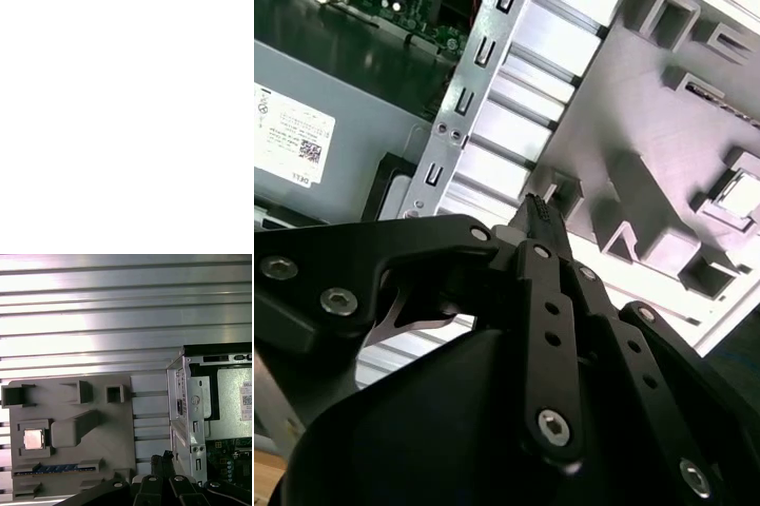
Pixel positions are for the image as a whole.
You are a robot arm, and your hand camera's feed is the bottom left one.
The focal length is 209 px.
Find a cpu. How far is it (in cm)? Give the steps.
Pixel: (34, 438)
Edge pixels: (23, 439), (43, 439)
Size in the image = 43 - 23 = 20 px
Actual size ≈ 3.4 cm
Distance = focal length * actual size / size in the image = 209 * 3.4 / 20 = 35.5 cm
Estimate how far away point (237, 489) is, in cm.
10.0
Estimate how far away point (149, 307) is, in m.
0.388
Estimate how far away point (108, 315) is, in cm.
38.6
